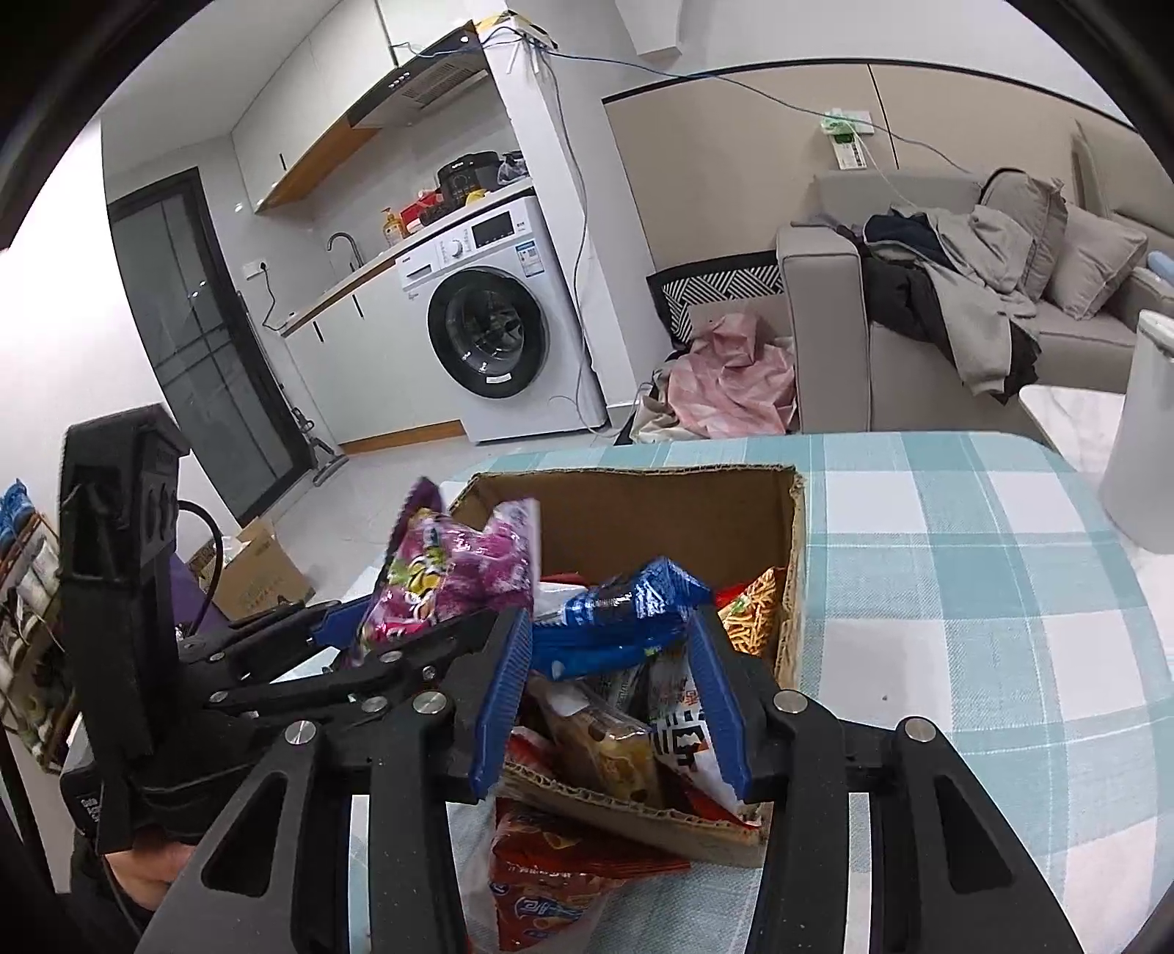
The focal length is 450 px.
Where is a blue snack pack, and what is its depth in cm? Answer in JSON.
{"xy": [617, 624], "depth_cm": 17.1}
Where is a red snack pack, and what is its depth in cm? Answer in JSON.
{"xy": [552, 866], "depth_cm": 13.6}
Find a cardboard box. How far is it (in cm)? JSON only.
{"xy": [727, 525], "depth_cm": 24.5}
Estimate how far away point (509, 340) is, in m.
1.691
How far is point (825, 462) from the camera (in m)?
0.392
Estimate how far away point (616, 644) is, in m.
0.171
